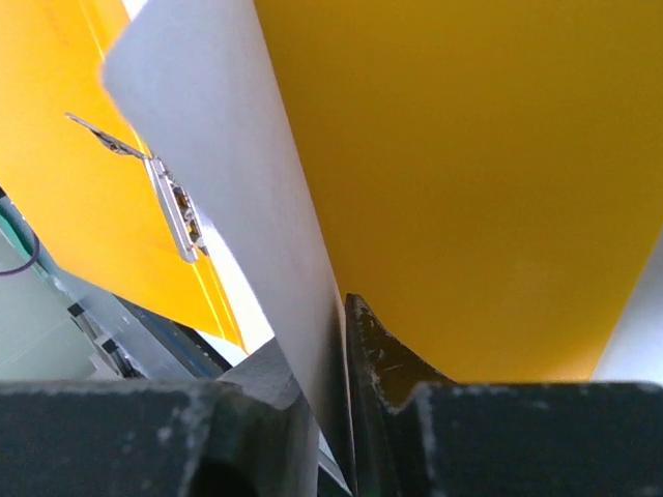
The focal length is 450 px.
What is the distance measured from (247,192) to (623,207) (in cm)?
9.2

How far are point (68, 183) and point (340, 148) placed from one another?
296mm

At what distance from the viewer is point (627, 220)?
0.110 m

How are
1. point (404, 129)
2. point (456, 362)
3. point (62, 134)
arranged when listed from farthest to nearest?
point (62, 134), point (456, 362), point (404, 129)

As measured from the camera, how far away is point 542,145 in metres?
0.114

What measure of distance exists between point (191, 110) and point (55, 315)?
6.007 ft

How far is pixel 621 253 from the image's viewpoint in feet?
0.381

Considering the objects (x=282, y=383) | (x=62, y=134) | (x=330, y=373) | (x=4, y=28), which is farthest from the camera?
(x=62, y=134)

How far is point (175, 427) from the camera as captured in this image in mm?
33

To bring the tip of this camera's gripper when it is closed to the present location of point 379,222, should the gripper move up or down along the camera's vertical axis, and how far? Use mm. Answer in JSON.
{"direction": "up", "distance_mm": 28}

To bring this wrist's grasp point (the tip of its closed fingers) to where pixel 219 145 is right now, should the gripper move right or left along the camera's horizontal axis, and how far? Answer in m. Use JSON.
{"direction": "left", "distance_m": 0.020}

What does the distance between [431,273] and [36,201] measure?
0.419m

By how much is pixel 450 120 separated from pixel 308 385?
85 mm

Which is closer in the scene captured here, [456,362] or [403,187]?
[403,187]

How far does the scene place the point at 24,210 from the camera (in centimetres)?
46.3

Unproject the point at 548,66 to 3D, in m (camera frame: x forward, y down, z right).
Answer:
(0.102, -0.042, 0.050)

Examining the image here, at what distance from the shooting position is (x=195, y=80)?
0.070 meters

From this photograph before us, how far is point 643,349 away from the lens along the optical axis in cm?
12.7

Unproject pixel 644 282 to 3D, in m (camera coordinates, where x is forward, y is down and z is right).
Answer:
(0.115, 0.009, 0.083)

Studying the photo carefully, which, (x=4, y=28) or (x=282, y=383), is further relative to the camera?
(x=4, y=28)

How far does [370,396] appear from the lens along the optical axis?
0.228ft

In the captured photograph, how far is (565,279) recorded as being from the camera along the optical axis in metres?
0.132

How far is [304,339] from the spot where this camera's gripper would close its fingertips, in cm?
5.6

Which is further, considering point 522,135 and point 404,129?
point 404,129

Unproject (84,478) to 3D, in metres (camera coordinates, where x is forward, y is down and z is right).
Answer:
(0.030, 0.016, -0.017)

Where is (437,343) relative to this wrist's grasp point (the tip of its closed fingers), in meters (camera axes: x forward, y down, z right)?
(0.043, 0.023, 0.045)

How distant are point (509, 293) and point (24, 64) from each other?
317 millimetres
